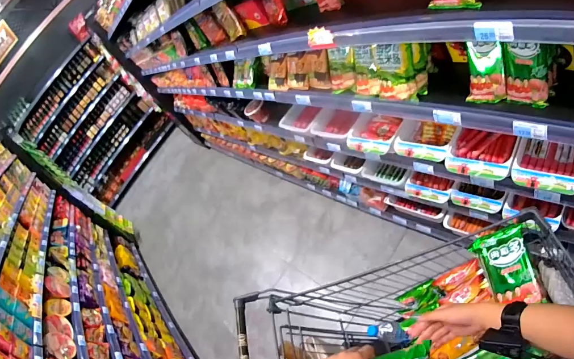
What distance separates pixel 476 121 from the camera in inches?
29.58

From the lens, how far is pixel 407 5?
82.5 centimetres

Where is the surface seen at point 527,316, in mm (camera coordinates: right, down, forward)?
(329, 209, 386)

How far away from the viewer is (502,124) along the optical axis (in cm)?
69.8

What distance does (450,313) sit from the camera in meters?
0.508

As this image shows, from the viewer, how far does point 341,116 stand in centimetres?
155.2

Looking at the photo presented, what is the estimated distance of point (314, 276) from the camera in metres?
1.910

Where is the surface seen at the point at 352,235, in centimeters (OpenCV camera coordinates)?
(37.4, 32.8, 199.4)

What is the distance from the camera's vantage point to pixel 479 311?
472 mm

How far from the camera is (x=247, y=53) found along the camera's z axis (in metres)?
1.313

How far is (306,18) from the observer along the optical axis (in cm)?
108.7

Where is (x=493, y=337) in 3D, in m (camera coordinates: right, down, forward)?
(0.288, 0.244, 0.414)

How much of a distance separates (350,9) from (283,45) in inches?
10.28
